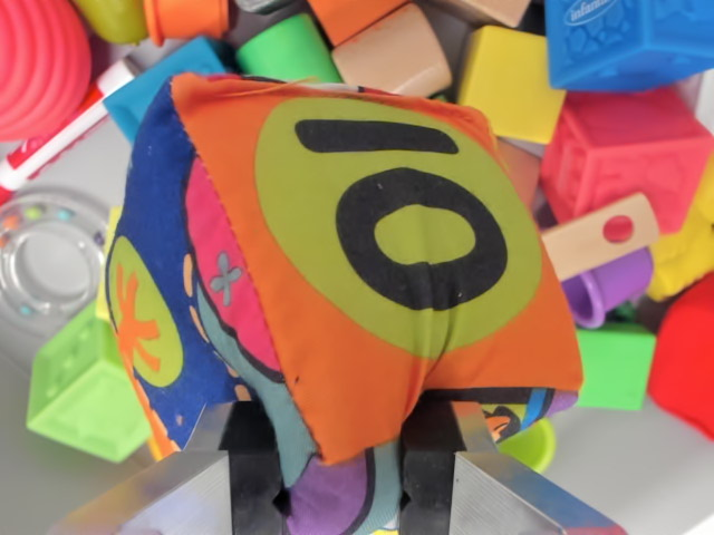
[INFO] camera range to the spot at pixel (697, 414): 0.305 m
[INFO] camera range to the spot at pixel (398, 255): 0.100 m
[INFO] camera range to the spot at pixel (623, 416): 0.347 m
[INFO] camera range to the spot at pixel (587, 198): 0.264 m
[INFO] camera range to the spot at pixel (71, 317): 0.330 m
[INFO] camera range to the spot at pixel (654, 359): 0.317 m
